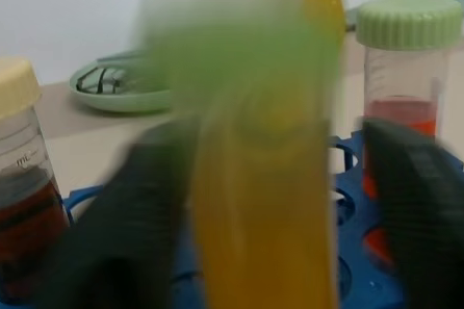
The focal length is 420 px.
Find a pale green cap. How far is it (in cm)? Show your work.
Position in the image: (406, 23)
Edges: (357, 23), (461, 23)
Size in the image = 461 - 357 = 104 px
True size ≈ 3.2 cm
Distance from the camera = focal length × true size / size in the image = 420 × 3.2 / 104 = 12.9 cm
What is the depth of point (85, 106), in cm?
43.5
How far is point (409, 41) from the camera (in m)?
0.129
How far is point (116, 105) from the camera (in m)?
0.395
